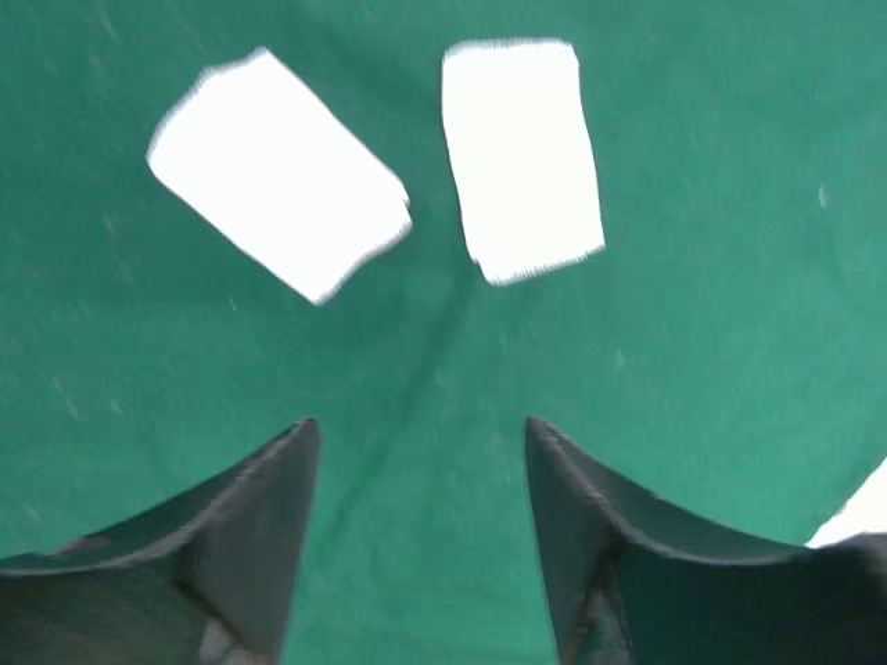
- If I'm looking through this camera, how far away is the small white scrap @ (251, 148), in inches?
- 6.3 inches
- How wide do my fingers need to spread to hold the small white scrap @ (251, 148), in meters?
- 0.050 meters
